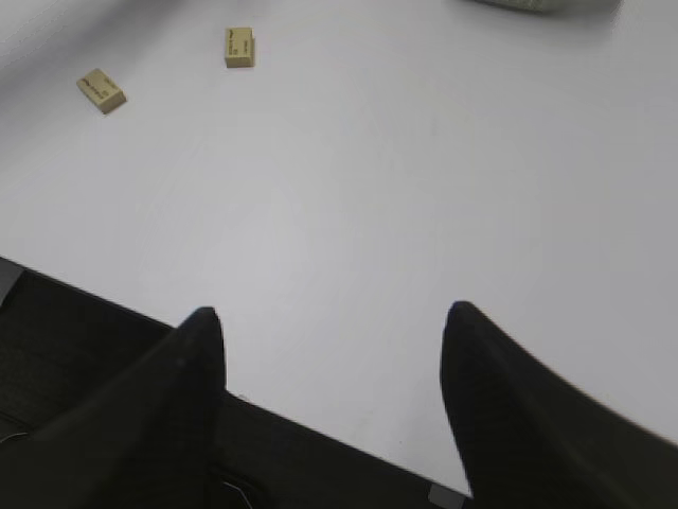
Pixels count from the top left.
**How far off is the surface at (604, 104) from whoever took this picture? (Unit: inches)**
16.1 in

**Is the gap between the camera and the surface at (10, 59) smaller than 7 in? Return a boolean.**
false

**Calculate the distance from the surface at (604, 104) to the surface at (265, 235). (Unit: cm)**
28.1 cm

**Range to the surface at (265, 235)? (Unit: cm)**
35.8 cm

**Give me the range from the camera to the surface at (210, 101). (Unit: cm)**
40.8 cm

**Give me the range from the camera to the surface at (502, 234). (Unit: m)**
0.359 m

